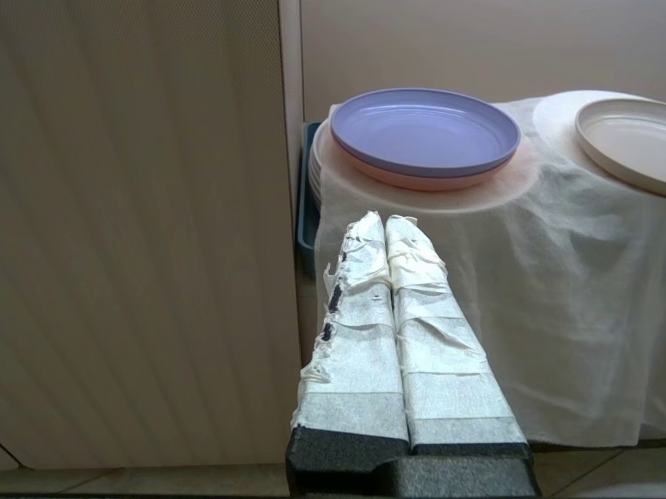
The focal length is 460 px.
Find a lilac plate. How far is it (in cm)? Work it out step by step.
Position in the image: (424, 132)
Edge pixels: (332, 119), (517, 146)
Size in pixels = √((517 - 332)² + (146 - 119)²) = 187 px
Real size ≈ 19.2 cm
Distance = focal length × real size / size in pixels = 460 × 19.2 / 187 = 47.2 cm
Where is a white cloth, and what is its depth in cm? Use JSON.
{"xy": [624, 286], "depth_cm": 44.7}
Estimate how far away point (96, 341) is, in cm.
44.7
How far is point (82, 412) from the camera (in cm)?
54.1
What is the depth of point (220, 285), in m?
0.402
